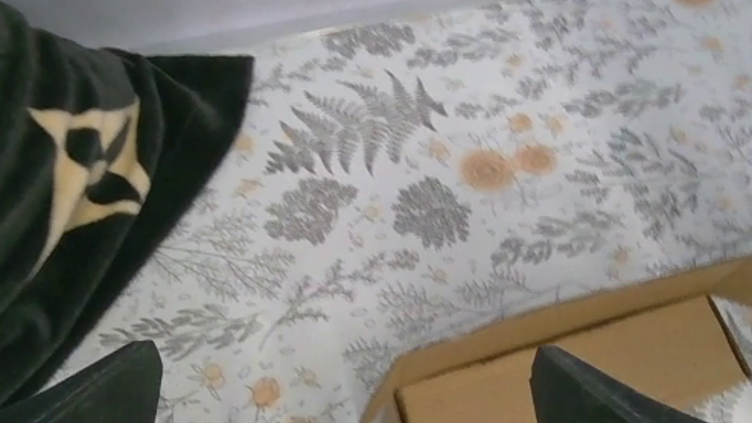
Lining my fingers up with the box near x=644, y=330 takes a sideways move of 151 mm to the right.
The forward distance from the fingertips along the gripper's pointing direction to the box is 116 mm.
